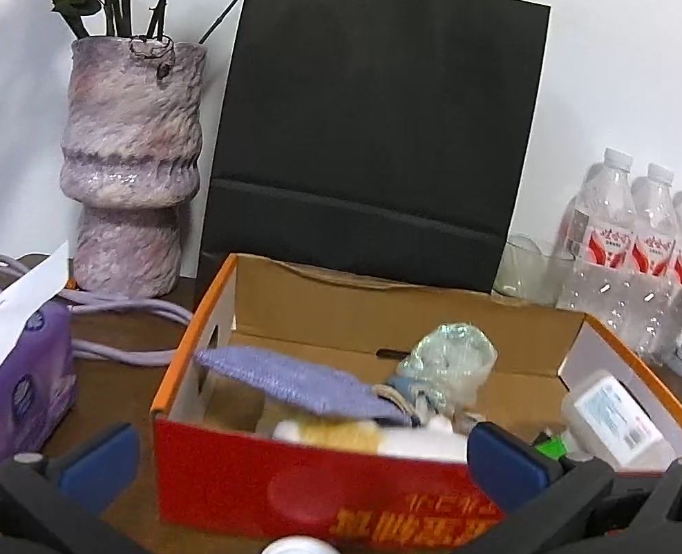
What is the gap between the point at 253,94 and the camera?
0.40m

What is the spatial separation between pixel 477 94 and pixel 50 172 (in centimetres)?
46.3

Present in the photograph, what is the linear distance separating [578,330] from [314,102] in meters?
0.31

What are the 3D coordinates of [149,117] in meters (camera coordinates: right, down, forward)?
(-0.155, -0.134, 0.391)

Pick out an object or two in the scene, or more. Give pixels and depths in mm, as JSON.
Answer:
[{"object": "red cardboard box", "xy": [309, 486], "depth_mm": 216}]

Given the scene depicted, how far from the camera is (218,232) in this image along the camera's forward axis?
1.390ft

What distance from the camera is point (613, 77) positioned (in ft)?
1.59

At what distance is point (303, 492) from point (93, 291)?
326 mm

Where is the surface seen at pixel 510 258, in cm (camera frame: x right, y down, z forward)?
(17.3, -2.0, 50.9)

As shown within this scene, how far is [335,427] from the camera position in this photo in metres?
0.24

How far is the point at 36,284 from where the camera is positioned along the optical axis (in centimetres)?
24.9

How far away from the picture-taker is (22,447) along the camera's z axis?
0.22m

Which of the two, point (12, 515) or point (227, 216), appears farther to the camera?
point (227, 216)

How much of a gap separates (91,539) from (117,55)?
398 millimetres

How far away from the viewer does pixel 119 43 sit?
358 mm

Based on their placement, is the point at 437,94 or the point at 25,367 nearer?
the point at 25,367

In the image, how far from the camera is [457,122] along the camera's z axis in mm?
399

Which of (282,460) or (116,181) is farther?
(116,181)
